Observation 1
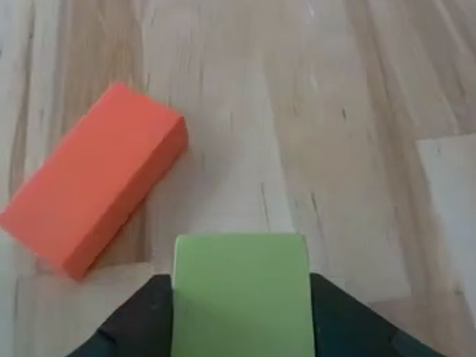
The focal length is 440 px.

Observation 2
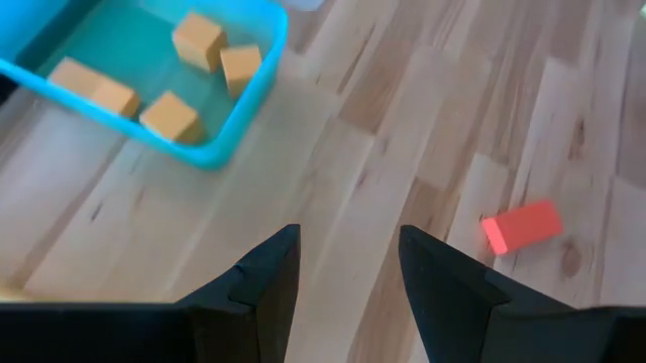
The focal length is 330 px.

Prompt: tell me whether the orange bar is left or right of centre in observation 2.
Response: right

